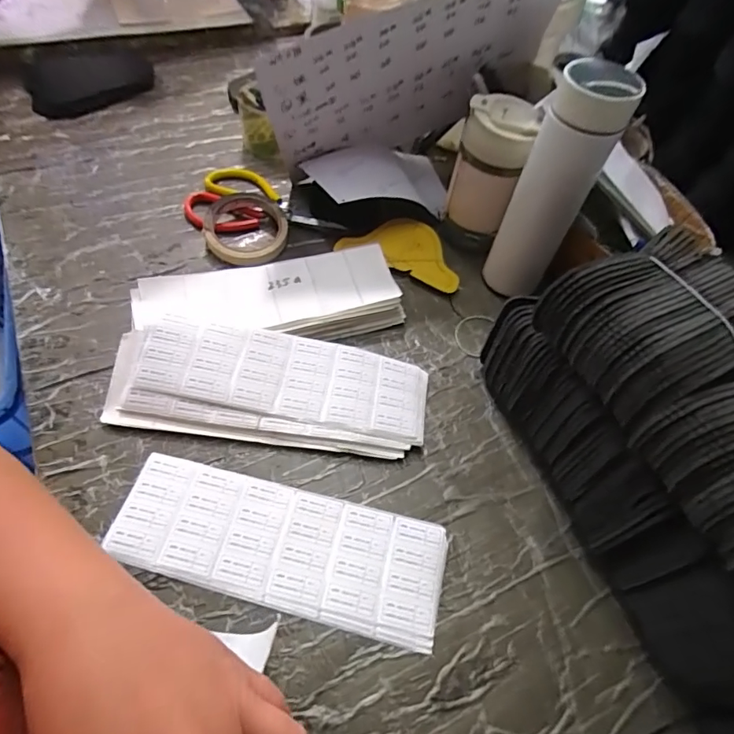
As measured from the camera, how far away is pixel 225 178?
61.9 centimetres

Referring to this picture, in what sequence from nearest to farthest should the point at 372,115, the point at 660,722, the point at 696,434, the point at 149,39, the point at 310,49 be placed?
the point at 696,434, the point at 660,722, the point at 310,49, the point at 372,115, the point at 149,39

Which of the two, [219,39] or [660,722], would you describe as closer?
[660,722]

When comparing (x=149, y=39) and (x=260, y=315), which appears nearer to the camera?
(x=260, y=315)

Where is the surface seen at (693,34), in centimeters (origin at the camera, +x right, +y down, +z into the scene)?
(39.7, -40.5, 58.9)

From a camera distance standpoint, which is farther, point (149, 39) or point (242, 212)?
point (149, 39)

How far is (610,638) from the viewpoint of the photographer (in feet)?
1.199

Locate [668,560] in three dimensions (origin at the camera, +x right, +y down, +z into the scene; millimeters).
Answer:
(206, 133, 332)

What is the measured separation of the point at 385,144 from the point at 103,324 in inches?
15.68

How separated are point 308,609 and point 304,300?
283 millimetres

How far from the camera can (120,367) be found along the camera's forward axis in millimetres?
426

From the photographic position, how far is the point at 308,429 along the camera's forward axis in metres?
0.424

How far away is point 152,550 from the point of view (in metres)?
0.365

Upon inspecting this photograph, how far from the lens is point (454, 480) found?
425mm

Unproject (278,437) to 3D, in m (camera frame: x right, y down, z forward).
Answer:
(-0.078, 0.062, 0.424)

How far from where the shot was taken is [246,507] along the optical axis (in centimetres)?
39.1

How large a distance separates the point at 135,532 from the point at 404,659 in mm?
222

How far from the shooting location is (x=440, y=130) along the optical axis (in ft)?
2.133

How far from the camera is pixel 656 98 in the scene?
645mm

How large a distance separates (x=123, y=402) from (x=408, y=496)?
0.855ft

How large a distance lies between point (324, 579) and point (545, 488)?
8.18 inches

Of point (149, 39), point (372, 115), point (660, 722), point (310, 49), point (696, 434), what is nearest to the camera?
point (696, 434)

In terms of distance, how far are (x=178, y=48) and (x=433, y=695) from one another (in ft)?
3.065
